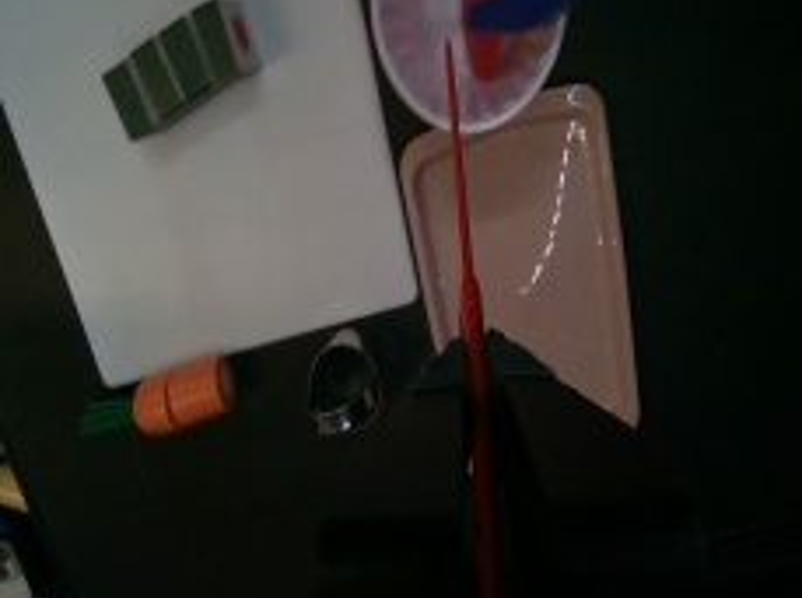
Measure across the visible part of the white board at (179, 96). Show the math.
True size ≈ 25.4 cm
Endpoints: (15, 129), (369, 58)
Size in the image = sqrt((369 - 15)^2 + (129 - 58)^2) = 361 px
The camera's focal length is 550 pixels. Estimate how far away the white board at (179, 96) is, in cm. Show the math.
Distance = focal length * true size / size in the image = 550 * 25.4 / 361 = 38.7 cm
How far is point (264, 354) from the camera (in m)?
0.42
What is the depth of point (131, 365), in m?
0.43
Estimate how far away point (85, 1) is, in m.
0.36
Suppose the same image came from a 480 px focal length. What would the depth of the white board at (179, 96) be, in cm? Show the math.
Distance = focal length * true size / size in the image = 480 * 25.4 / 361 = 33.8 cm
